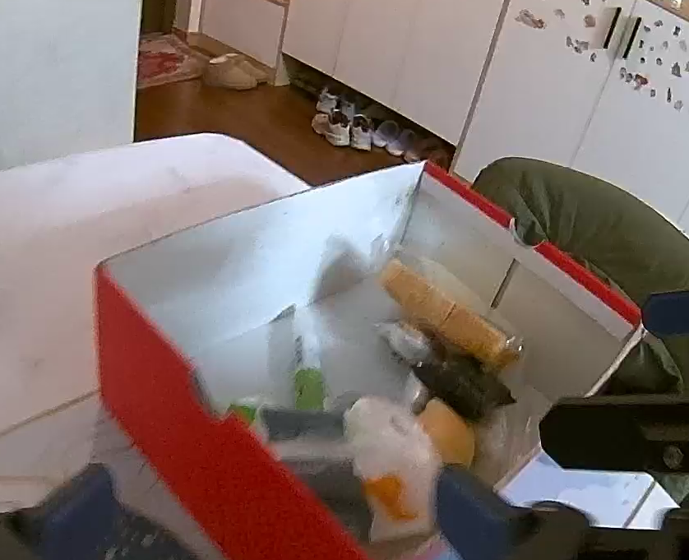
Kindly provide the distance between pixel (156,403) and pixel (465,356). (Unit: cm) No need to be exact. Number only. 20
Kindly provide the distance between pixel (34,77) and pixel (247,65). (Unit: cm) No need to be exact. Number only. 163
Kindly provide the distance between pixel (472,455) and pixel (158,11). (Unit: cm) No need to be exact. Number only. 301
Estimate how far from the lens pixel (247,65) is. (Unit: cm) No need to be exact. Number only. 262
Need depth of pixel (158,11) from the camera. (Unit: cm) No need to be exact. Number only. 279
